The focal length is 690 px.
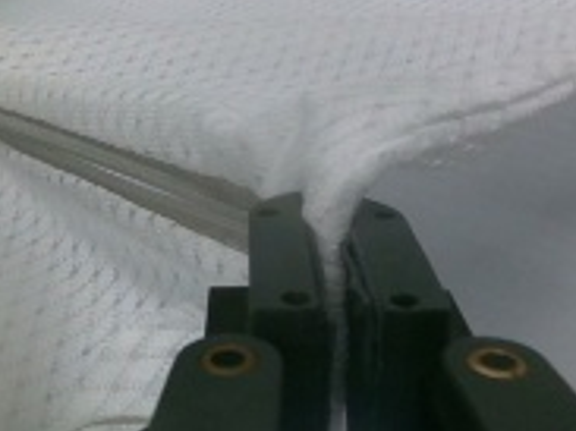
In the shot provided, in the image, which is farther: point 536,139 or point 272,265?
point 536,139

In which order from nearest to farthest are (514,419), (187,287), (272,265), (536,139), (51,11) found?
(514,419)
(272,265)
(187,287)
(536,139)
(51,11)

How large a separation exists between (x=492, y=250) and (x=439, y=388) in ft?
0.480

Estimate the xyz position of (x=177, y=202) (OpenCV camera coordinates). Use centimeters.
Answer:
(-2.8, -0.3, 17.2)

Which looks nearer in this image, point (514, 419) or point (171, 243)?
point (514, 419)

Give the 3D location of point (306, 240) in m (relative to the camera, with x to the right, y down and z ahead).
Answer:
(0.003, 0.003, 0.096)

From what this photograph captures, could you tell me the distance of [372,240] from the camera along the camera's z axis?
0.095 meters

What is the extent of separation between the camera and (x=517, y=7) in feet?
0.891

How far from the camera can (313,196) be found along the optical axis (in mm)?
115

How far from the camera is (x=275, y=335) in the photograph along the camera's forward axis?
3.07 inches

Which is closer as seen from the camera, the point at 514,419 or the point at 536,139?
the point at 514,419

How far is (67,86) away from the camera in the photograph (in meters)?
0.199

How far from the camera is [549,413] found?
6.4 cm

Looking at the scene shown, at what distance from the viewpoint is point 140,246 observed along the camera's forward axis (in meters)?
0.175

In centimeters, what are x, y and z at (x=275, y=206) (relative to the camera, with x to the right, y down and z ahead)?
(-0.2, -0.2, 11.4)

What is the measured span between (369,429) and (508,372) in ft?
0.063

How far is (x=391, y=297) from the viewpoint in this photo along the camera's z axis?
8.1cm

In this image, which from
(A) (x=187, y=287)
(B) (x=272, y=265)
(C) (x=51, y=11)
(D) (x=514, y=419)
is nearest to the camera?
(D) (x=514, y=419)

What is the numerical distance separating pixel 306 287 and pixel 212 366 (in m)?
0.017

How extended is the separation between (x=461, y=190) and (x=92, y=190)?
0.117m

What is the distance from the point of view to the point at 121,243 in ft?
0.583

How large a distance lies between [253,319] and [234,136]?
0.094 m
